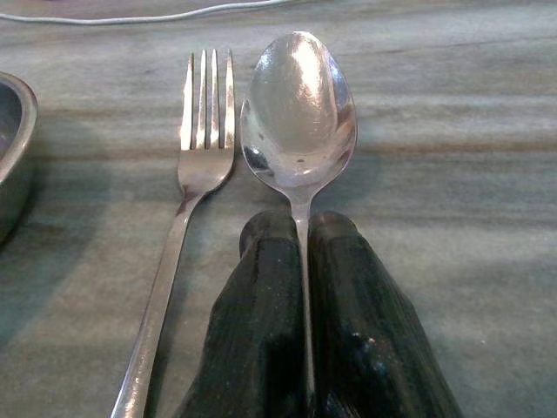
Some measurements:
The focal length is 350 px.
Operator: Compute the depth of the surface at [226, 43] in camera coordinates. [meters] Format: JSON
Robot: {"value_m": 0.201}
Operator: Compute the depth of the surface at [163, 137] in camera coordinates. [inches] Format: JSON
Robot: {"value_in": 5.7}
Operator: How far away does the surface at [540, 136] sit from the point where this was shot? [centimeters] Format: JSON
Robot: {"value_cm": 12.6}
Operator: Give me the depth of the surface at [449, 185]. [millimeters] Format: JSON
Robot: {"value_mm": 114}
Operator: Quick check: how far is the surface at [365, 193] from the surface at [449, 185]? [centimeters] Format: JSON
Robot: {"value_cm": 2.8}
